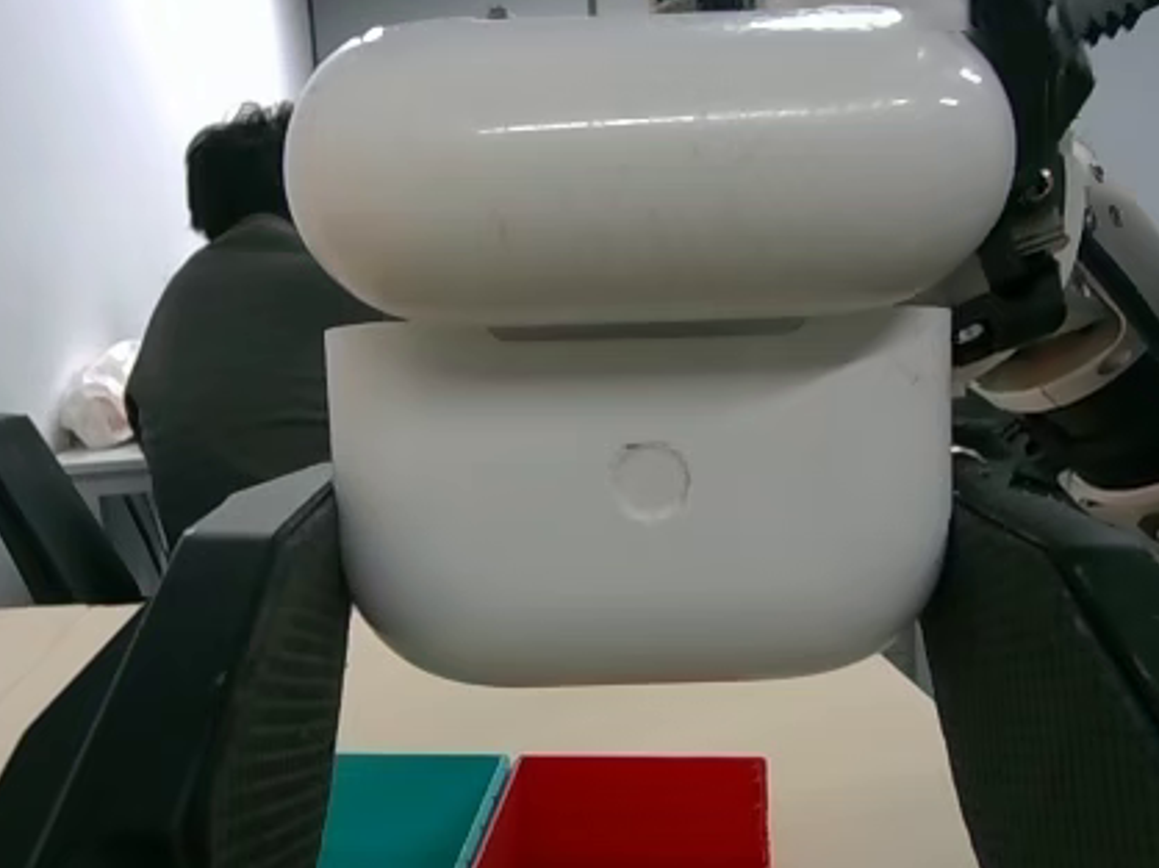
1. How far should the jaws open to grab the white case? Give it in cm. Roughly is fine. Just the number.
3
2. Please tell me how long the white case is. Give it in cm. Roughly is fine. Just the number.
5
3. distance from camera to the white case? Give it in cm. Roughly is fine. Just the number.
8
